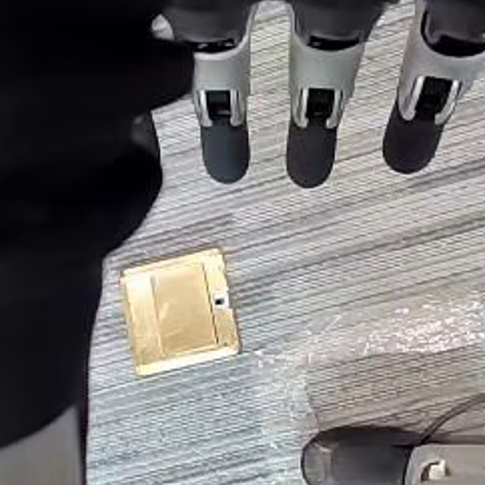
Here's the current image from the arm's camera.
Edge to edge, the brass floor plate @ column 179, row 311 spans 10.8 centimetres.
